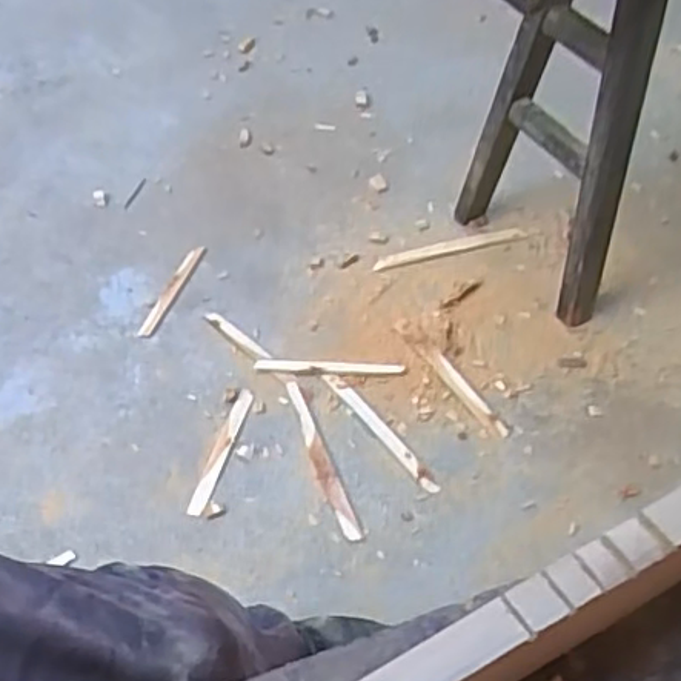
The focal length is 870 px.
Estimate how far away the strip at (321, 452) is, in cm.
116.5
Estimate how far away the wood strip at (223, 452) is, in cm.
117.9
